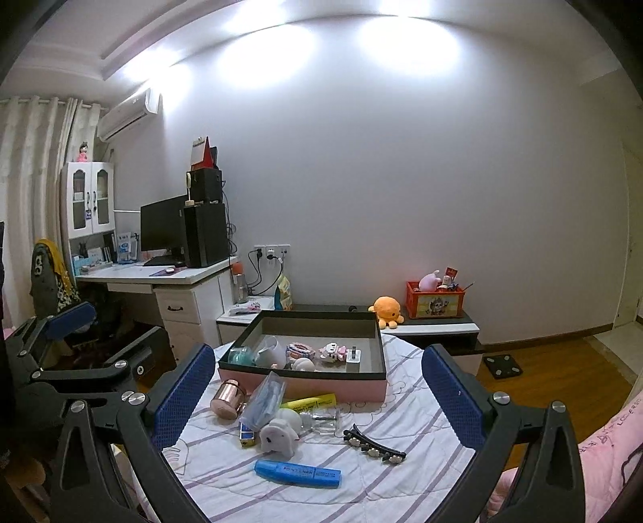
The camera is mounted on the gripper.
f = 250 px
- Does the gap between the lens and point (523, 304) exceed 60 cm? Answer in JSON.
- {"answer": true}
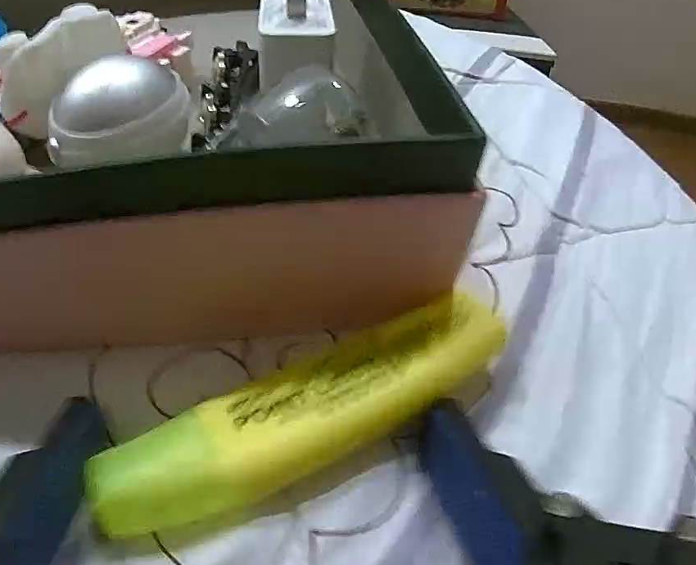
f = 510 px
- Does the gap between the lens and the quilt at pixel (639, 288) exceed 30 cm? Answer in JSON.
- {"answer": false}
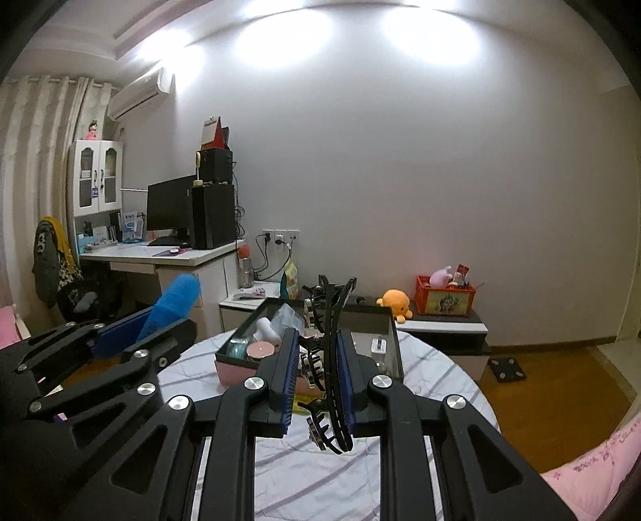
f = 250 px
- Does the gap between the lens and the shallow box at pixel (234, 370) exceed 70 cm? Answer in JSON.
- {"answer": false}
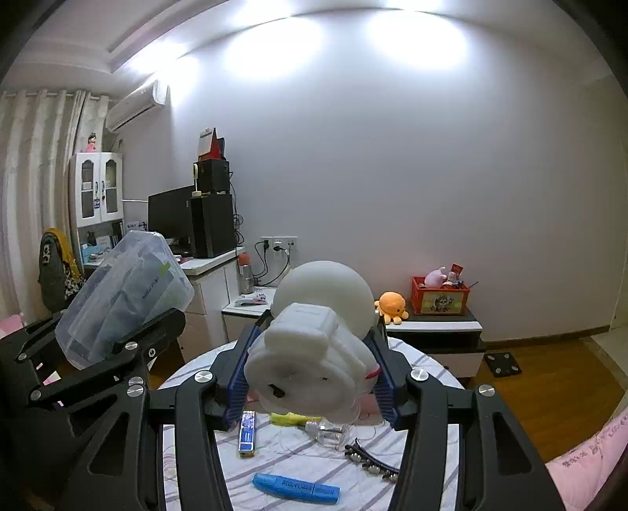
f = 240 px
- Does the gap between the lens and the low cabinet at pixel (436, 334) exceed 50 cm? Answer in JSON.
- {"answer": true}
